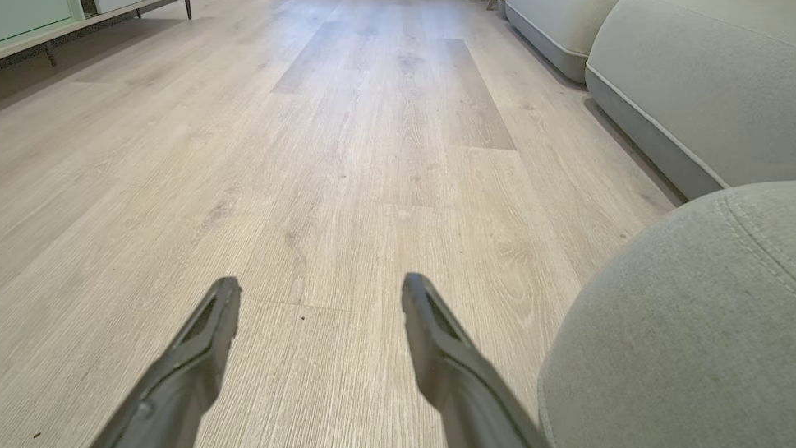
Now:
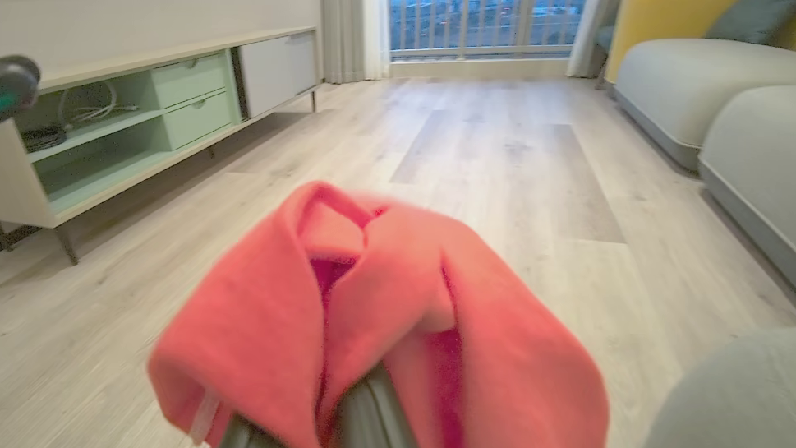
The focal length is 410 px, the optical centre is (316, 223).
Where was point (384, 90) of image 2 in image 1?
[272, 1]
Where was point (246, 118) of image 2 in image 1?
[93, 14]
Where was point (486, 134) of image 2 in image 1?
[380, 46]
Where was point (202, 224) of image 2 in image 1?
[30, 143]
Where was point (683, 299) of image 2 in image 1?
[570, 201]
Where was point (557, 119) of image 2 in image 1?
[450, 34]
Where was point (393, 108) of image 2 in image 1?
[283, 18]
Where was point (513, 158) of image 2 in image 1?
[406, 69]
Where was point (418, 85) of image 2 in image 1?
out of view
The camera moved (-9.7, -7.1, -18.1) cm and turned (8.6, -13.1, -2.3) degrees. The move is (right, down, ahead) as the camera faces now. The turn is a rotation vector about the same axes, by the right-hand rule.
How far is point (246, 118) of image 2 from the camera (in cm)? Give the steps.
In image 1: (93, 14)
Lens distortion: small
Corrected for the turn = (93, 14) rotated by (-8.6, 13.1, 2.3) degrees = (218, 95)
Shift in x = 218 - 246 = -28 px
Pixels from centre = 218 - 316 = -98 px
Depth = (focal length * move right - pixels from centre * move ahead) / shift = (410 * (-9.7) - (-98) * (-18.1)) / (-28) = (-3977 - 1773.8) / (-28) = -5750.8 / (-28) = 205.4 cm
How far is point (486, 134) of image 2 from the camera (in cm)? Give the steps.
In image 1: (380, 46)
Lens distortion: small
Corrected for the turn = (380, 46) rotated by (-8.6, 13.1, 2.3) degrees = (481, 111)
Shift in y = 111 - 134 = -23 px
Pixels from centre = 111 - 223 = -112 px
Depth = (focal length * move down - pixels from centre * move ahead) / shift = (410 * (-7.1) - (-112) * (-18.1)) / (-23) = (-2911 - 2027.2) / (-23) = -4938.2 / (-23) = 214.7 cm
